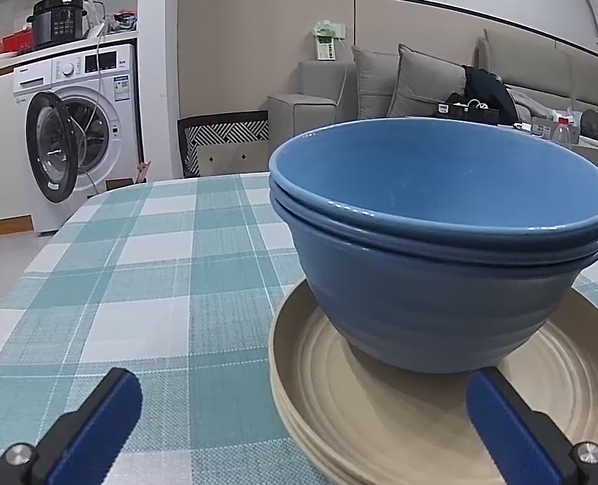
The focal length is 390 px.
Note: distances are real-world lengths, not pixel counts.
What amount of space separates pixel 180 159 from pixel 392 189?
80.64 inches

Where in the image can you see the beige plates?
[339, 406]

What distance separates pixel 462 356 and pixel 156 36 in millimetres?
1764

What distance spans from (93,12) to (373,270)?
84.05 inches

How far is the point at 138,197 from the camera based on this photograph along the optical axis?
56.4 cm

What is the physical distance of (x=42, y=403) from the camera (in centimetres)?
17.9

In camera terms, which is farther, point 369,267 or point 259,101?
point 259,101

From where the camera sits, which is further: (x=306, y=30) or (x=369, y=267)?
(x=306, y=30)

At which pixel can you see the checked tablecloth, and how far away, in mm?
(194, 280), 323 mm

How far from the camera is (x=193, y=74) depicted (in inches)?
80.11

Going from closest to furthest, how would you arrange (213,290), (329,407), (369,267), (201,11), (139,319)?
(369,267)
(329,407)
(139,319)
(213,290)
(201,11)

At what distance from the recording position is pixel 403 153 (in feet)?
0.788

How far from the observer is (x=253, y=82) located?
211.5 centimetres

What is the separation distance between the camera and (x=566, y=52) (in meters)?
2.278

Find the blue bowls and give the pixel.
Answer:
(433, 230)

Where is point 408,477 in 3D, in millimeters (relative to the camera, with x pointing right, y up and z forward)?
(44, -95, 131)

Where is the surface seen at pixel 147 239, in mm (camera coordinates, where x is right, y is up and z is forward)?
(-168, 5, 408)

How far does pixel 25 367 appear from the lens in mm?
205

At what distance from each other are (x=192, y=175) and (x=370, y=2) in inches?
60.10

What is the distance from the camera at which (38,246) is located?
1.515 metres
